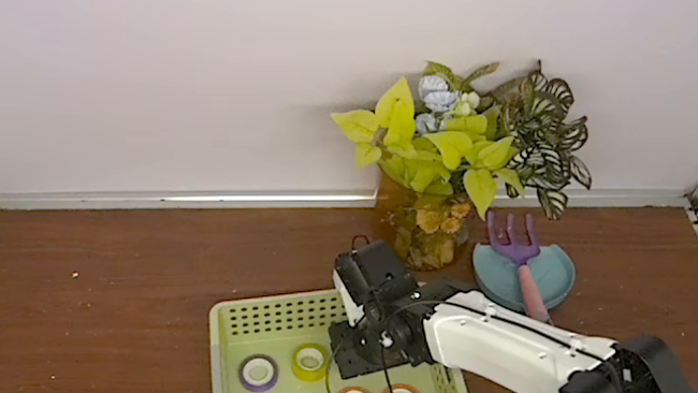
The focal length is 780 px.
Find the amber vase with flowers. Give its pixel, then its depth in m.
(439, 146), 0.931 m
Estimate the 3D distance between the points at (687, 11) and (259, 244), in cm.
66.0
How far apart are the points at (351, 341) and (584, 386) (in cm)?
38.2
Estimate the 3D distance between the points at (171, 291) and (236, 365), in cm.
16.8
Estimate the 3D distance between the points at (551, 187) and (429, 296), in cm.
32.5
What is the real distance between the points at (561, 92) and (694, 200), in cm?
43.7
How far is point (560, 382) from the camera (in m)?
0.587
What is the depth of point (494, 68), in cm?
103.2
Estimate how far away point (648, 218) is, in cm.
123.1
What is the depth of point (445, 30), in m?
1.002
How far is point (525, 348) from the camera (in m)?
0.635
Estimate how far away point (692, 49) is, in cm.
106.1
